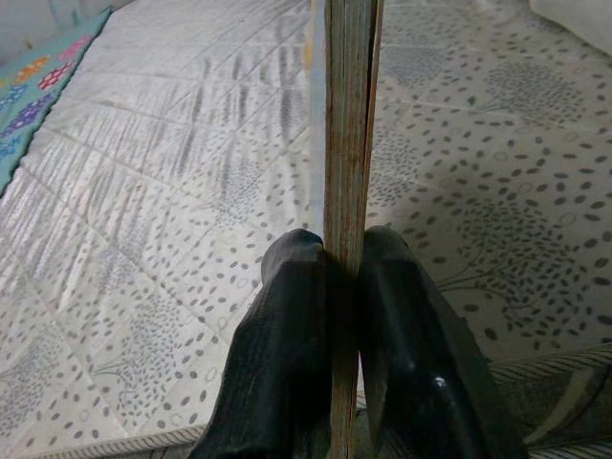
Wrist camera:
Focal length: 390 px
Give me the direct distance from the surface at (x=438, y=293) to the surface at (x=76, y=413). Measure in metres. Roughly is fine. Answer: 0.38 m
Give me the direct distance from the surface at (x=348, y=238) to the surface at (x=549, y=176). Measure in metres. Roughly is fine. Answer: 0.28 m
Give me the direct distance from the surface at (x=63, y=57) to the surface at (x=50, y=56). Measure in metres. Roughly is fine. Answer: 0.11 m
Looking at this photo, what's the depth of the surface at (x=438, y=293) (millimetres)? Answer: 68 mm
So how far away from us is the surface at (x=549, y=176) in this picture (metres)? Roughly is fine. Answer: 0.29 m
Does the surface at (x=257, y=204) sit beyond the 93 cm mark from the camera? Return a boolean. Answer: false
